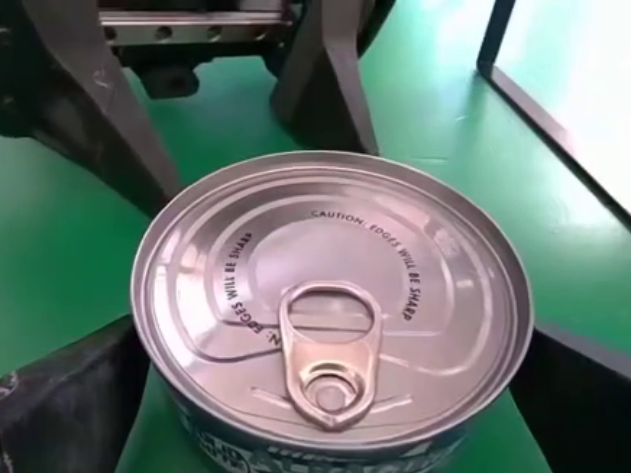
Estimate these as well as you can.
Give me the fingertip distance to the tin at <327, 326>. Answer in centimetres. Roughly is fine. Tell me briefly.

About 2 centimeters.

